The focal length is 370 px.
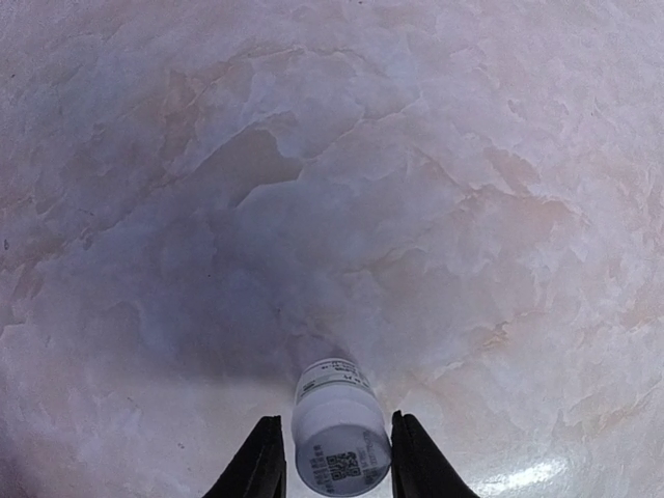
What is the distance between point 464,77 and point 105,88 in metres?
0.17

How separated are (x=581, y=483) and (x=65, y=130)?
0.32 metres

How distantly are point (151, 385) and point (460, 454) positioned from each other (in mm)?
132

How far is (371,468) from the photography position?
0.08 metres

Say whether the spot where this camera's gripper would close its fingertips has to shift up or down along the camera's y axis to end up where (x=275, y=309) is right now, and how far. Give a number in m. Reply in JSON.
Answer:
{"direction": "up", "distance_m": 0.028}

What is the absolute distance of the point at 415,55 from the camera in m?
0.15

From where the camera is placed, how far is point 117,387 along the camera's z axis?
13.1cm

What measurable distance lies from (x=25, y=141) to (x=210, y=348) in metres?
0.15

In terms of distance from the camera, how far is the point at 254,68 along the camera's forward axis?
0.475ft

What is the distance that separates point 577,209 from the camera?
0.14 m

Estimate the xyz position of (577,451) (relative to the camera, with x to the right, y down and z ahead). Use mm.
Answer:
(120, 100, 133)

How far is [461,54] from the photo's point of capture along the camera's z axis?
0.15 meters

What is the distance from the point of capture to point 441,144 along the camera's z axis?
144mm

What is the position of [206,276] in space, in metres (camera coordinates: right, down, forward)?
(-0.049, 0.010, 0.137)

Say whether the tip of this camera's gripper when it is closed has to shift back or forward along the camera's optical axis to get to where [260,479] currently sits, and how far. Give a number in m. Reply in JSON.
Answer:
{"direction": "back", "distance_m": 0.031}

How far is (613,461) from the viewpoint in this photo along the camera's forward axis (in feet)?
0.43

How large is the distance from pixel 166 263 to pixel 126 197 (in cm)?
3.5

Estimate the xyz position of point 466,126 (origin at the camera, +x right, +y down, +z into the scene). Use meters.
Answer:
(0.057, -0.053, 0.145)

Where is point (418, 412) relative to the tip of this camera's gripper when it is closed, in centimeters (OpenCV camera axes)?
(3.3, 1.4, 4.0)

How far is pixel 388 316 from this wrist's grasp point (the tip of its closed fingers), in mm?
53

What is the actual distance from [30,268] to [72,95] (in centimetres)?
8.8

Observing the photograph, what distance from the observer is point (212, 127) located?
0.14 metres
